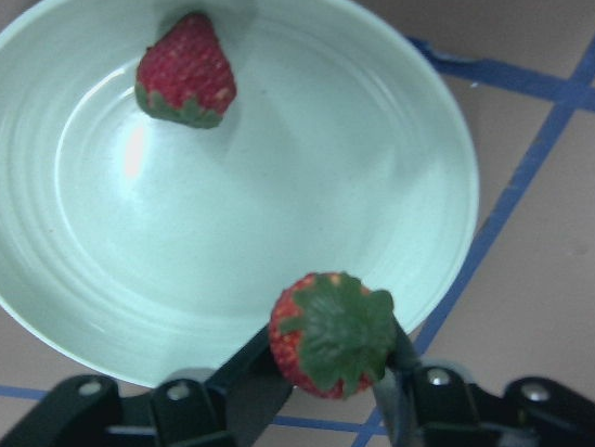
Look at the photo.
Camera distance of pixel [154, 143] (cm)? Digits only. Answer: 18.8
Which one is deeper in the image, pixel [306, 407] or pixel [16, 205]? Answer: pixel [306, 407]
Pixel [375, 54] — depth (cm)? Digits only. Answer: 16.2
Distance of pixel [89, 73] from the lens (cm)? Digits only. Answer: 16.5
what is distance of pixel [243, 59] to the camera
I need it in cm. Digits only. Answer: 16.7
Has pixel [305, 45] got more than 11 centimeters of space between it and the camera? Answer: yes
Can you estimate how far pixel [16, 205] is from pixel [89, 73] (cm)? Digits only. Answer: 6.3
